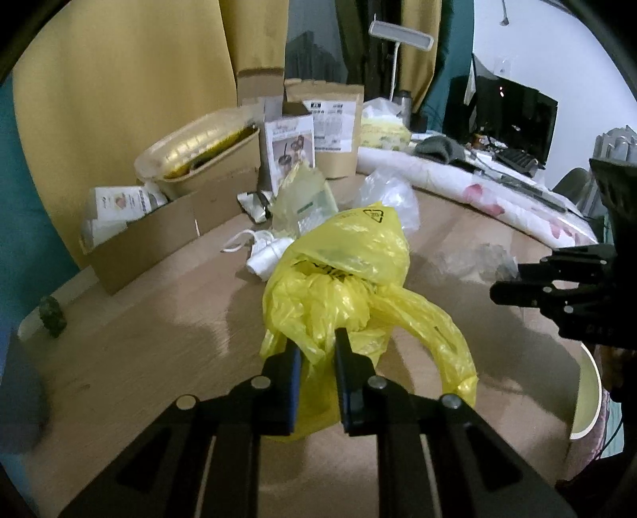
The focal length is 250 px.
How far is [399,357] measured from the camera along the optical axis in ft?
0.583

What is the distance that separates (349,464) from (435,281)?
0.640 ft

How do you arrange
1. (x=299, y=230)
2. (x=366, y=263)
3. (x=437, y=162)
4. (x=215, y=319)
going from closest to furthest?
1. (x=366, y=263)
2. (x=215, y=319)
3. (x=299, y=230)
4. (x=437, y=162)

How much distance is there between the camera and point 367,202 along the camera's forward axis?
247 millimetres

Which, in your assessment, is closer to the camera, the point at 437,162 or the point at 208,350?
the point at 208,350

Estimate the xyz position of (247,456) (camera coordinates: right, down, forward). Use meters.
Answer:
(-0.017, 0.046, 0.047)

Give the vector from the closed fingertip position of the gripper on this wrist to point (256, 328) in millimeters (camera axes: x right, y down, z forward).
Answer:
(-49, 13, 72)

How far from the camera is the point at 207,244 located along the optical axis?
0.959 ft

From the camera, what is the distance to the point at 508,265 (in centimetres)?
14.4

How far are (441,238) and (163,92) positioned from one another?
43.8 centimetres

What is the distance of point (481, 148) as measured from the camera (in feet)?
2.310

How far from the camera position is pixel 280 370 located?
3.54 inches

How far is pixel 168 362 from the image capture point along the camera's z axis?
173 millimetres

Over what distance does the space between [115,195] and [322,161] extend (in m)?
0.339

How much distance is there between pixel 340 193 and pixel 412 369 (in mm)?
301

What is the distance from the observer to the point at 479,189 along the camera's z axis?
13.03 inches

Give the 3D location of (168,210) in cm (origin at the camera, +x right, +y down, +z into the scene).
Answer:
(-16.8, -7.1, 23.9)

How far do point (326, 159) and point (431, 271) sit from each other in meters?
0.279

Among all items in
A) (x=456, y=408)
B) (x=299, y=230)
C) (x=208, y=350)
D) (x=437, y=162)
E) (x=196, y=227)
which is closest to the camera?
(x=456, y=408)

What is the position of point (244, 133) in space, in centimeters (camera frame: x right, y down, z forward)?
(-9.5, -18.8, 28.4)

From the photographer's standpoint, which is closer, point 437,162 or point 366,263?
point 366,263

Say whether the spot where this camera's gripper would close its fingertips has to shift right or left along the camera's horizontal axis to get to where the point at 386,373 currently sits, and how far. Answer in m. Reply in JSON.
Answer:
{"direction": "right", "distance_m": 0.055}

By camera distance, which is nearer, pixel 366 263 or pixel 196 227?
pixel 366 263

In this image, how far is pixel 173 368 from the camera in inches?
6.66

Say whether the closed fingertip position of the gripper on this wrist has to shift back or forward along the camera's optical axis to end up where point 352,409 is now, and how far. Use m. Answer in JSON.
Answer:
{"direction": "back", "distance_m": 0.062}

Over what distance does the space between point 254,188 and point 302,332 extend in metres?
0.292

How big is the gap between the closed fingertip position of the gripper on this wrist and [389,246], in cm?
6.9
